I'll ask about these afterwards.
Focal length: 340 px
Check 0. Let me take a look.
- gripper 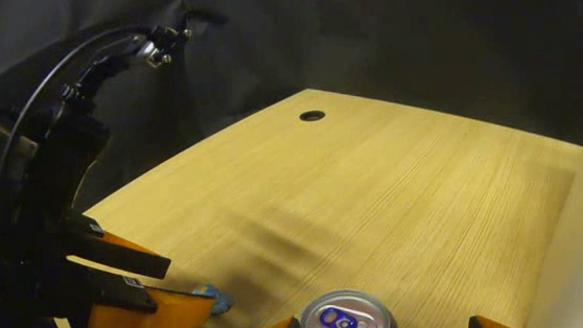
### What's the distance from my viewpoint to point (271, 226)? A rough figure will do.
From where the picture was taken, point (271, 226) is about 40 centimetres away.

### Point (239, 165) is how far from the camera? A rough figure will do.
The z-distance from the camera to point (239, 165) is 54 centimetres.

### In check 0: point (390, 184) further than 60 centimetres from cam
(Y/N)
N

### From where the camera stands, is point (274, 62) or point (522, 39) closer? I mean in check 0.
Of point (522, 39) and point (274, 62), the one nearer the lens is point (522, 39).

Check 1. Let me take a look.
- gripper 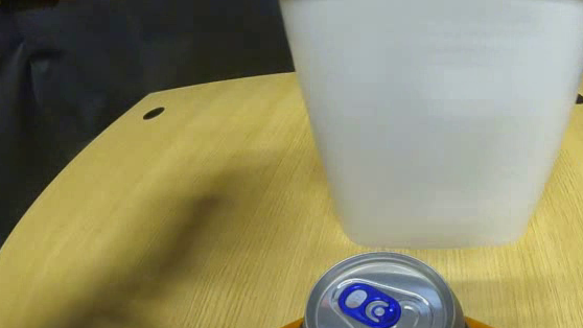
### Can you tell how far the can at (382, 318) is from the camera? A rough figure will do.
The camera sees the can at (382, 318) at a depth of 11 centimetres.

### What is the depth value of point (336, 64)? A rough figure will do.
The distance between the lens and point (336, 64) is 18 centimetres.

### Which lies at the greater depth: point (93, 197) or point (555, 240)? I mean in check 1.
Depth comparison of point (93, 197) and point (555, 240): the farther is point (93, 197).

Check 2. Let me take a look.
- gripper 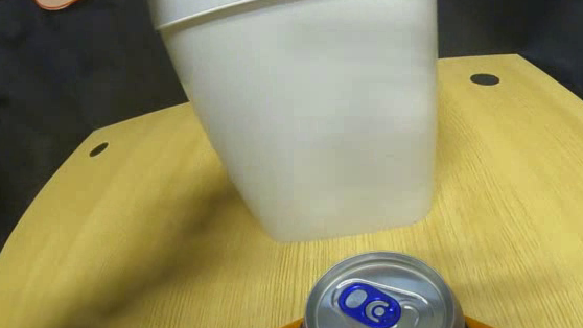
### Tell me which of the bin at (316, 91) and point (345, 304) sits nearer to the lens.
Of the bin at (316, 91) and point (345, 304), the one in front from the camera's view is point (345, 304).

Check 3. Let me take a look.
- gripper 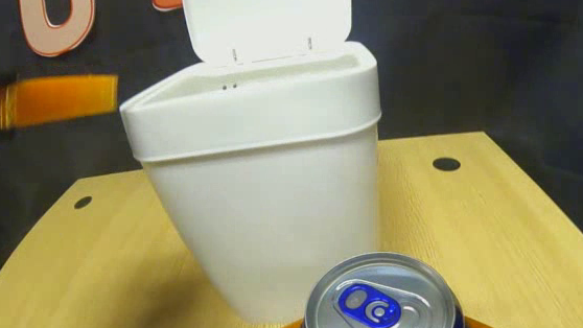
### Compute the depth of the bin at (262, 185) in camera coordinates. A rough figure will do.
In this image, the depth of the bin at (262, 185) is roughly 23 centimetres.

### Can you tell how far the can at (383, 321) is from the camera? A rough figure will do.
The can at (383, 321) has a depth from the camera of 11 centimetres.

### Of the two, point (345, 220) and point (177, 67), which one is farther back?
Given point (345, 220) and point (177, 67), the farther one from the lens is point (177, 67).

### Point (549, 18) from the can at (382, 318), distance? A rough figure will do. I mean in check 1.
The estimated distance from the can at (382, 318) to point (549, 18) is 18 centimetres.

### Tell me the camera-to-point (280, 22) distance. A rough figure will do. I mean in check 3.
From the lens, point (280, 22) is about 33 centimetres away.

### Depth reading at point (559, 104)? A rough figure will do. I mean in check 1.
The z-distance from the camera to point (559, 104) is 15 centimetres.

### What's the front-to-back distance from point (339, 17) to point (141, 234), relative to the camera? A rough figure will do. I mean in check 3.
The depth of point (141, 234) exceeds that of point (339, 17) by 20 centimetres.

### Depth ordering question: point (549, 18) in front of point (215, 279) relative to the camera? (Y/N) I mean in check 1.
Y

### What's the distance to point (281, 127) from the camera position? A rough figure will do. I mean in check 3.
Point (281, 127) sits 21 centimetres from the camera.

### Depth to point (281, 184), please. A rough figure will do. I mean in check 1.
In camera coordinates, point (281, 184) has a depth of 38 centimetres.

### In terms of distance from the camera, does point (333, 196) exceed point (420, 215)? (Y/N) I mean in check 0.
Y

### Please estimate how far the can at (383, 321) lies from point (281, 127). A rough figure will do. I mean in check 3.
The distance of the can at (383, 321) from point (281, 127) is about 14 centimetres.

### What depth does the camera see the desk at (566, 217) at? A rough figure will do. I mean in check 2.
The z-distance from the camera to the desk at (566, 217) is 23 centimetres.

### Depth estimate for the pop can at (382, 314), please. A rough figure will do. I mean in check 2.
Relative to the camera, the pop can at (382, 314) sits at a depth of 11 centimetres.

